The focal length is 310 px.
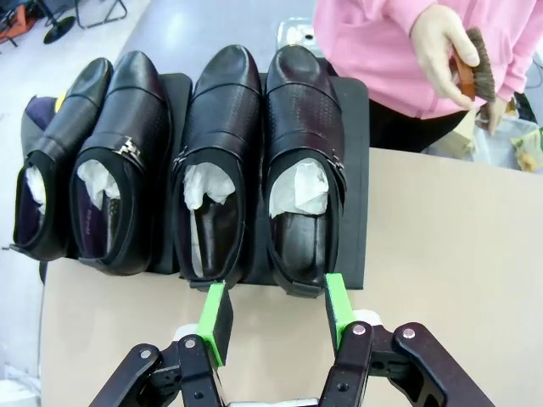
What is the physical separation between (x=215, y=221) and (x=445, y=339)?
13.91 inches

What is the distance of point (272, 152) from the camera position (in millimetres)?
268

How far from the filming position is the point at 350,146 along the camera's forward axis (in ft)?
1.134

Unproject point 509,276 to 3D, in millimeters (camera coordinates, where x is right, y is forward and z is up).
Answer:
(379, 382, -109)

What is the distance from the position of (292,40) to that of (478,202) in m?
1.023

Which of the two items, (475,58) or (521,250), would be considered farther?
(521,250)

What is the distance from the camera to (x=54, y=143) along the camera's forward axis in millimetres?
283

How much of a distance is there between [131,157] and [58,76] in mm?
2283

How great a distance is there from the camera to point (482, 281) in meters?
0.384

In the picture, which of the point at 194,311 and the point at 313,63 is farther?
the point at 194,311

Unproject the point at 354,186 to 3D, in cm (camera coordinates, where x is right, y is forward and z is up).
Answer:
(9.3, 34.4, 2.6)

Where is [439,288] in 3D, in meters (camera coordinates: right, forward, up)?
(0.237, 0.386, -0.114)

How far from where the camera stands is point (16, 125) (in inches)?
65.21

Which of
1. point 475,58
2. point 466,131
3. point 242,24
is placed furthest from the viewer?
point 242,24

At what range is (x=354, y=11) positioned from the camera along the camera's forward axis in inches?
17.11

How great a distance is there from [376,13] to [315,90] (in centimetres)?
19.5

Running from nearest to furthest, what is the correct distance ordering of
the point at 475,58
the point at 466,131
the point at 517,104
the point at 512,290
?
the point at 475,58, the point at 512,290, the point at 466,131, the point at 517,104

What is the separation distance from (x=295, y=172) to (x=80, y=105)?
0.284 meters

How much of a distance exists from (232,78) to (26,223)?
0.985 feet

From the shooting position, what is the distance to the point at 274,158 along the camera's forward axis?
263 mm

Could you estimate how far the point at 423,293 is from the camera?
1.263 feet

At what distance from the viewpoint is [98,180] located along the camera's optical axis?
11.87 inches

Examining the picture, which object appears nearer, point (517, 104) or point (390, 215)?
point (390, 215)
